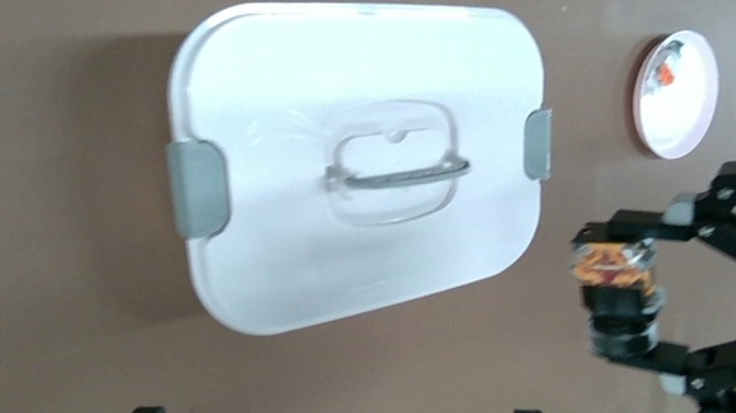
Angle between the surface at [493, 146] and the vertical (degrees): 89 degrees
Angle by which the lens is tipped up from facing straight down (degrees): 32 degrees
